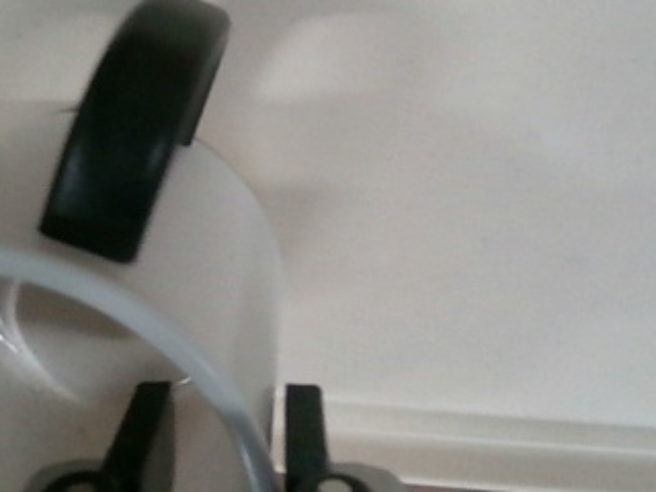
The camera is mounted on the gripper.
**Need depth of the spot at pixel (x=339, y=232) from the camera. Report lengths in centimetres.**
The camera is 20.4 centimetres from the spot at pixel (x=339, y=232).

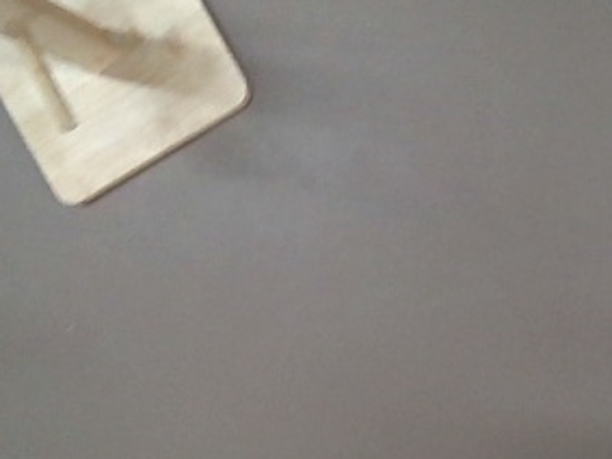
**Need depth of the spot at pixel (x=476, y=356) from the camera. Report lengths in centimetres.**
The camera is 58.4 centimetres from the spot at pixel (x=476, y=356).

